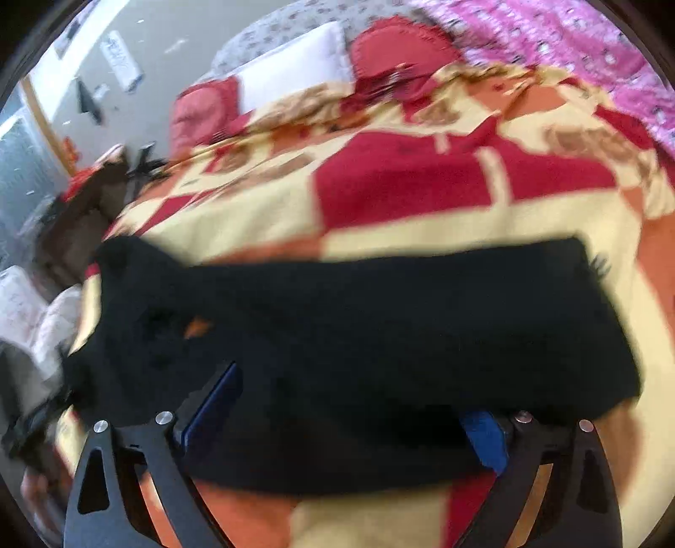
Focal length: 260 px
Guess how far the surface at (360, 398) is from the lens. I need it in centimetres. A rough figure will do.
11 cm
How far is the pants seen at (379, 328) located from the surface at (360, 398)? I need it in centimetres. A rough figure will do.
4 cm
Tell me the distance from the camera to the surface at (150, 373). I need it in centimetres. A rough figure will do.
16 cm
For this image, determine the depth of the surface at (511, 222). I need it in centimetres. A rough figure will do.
14 cm
